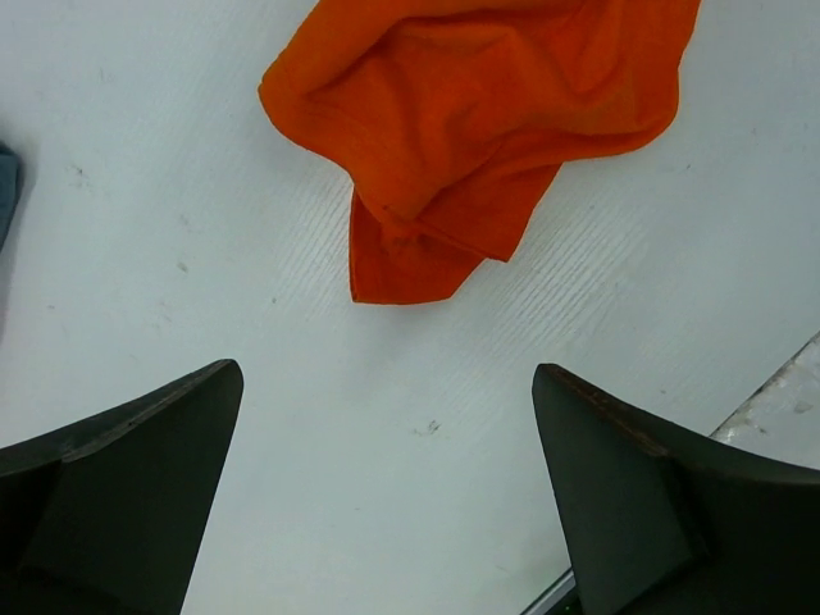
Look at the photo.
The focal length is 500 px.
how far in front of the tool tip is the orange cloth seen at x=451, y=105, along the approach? 0.144 meters.
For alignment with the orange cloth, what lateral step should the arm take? Right by 0.027 meters.
